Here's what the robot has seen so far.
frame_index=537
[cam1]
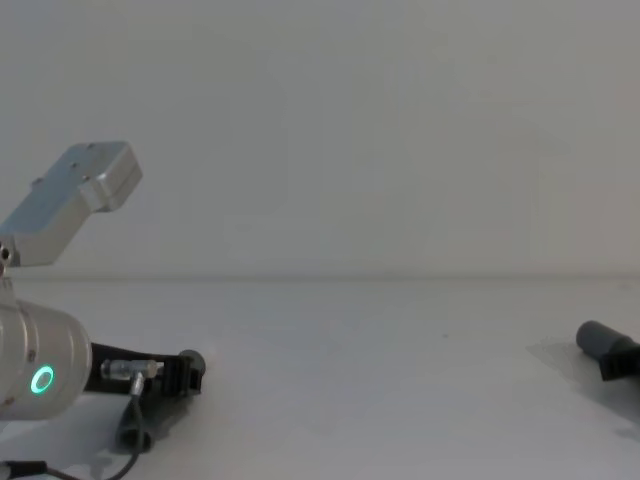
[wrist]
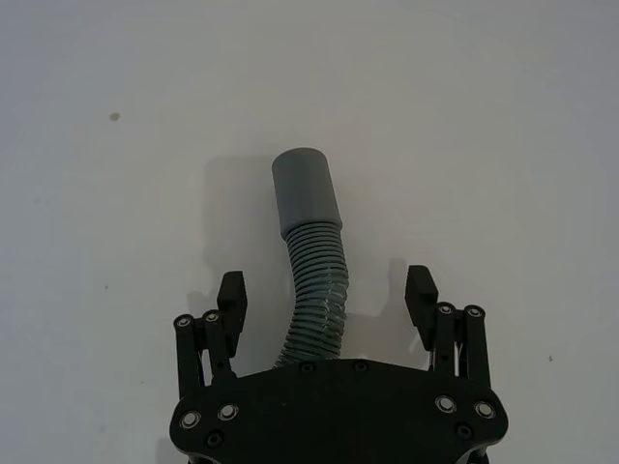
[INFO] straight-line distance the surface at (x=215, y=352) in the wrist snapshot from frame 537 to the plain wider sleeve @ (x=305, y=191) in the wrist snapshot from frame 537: 2.8 inches.
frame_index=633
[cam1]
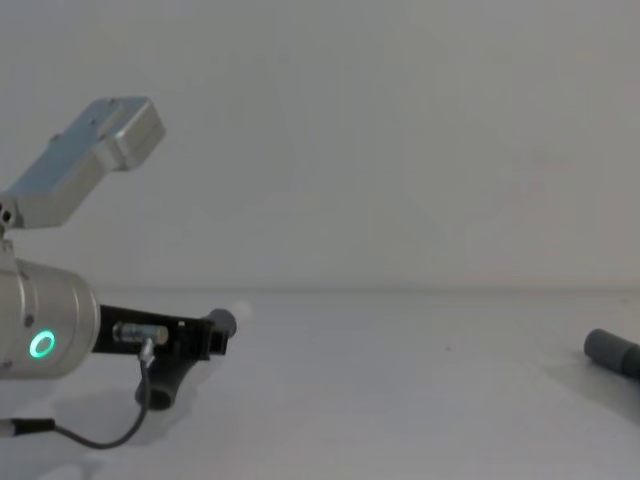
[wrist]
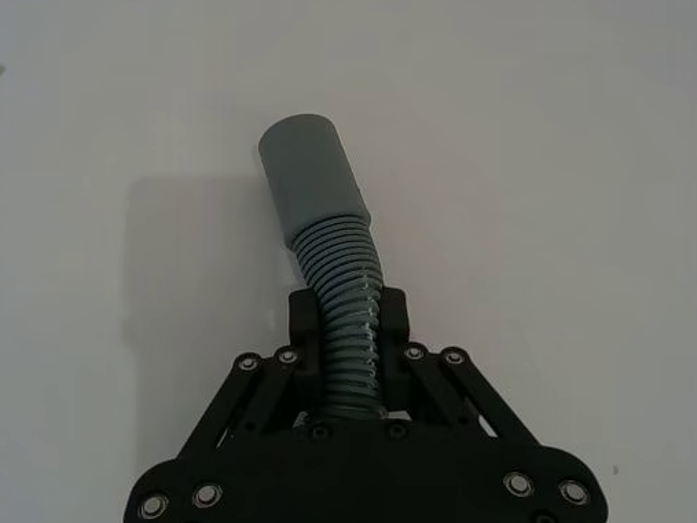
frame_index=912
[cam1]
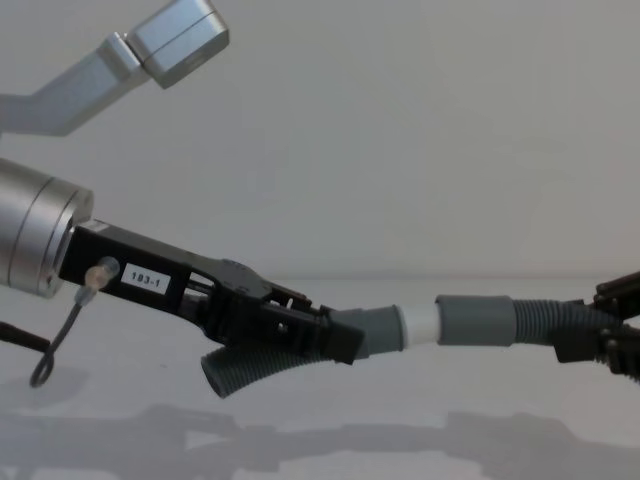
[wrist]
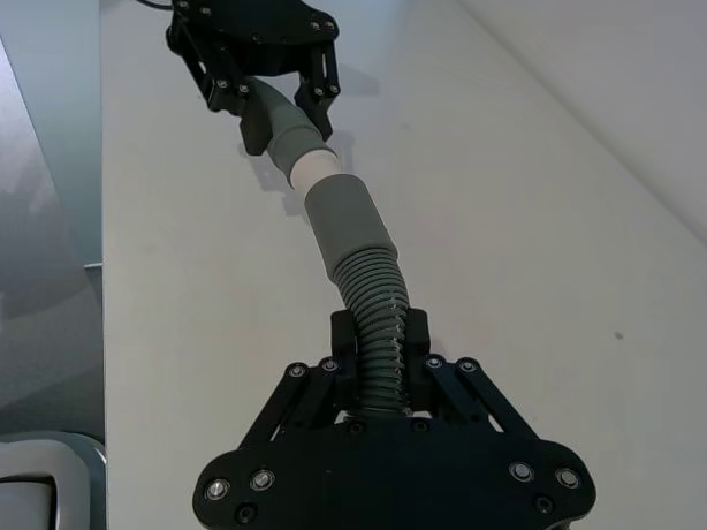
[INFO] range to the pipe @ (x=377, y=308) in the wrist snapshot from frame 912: 6.6 inches.
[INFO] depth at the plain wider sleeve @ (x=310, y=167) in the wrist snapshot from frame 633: 7.0 inches.
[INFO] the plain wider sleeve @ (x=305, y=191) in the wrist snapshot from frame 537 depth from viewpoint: 6.2 inches.
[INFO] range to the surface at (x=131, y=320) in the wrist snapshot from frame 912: 10.1 inches.
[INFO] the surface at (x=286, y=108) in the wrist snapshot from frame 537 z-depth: 8.1 inches.
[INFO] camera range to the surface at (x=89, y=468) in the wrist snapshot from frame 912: 29.8 inches.
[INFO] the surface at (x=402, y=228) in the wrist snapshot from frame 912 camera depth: 13.9 inches.
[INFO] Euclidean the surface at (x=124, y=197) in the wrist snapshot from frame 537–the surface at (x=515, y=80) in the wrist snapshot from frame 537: 8.5 inches.
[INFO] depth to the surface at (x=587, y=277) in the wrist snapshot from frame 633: 8.7 inches.
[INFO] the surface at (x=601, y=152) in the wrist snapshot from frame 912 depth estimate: 17.2 inches.
